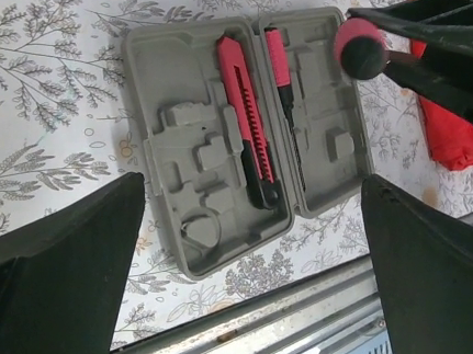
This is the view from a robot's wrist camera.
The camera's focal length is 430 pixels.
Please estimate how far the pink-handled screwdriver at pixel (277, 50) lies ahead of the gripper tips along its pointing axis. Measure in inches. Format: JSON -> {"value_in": 9.0}
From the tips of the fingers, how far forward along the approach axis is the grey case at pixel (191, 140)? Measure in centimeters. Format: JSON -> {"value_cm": 13.7}
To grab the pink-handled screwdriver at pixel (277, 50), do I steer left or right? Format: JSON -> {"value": "right"}
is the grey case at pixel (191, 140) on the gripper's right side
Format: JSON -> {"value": false}
